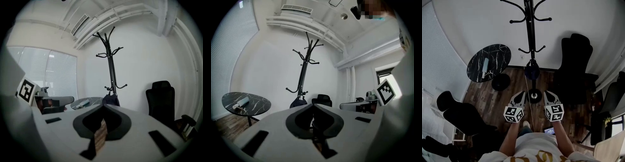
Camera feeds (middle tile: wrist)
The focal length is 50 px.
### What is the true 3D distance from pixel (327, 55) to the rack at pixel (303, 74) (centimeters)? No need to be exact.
151 centimeters

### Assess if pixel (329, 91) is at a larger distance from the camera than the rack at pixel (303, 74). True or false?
true

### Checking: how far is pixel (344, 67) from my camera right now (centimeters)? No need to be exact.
142 centimeters

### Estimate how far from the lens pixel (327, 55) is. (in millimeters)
1539 millimeters

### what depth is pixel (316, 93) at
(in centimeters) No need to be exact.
119 centimeters

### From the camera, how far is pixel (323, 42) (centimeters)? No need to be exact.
156 centimeters

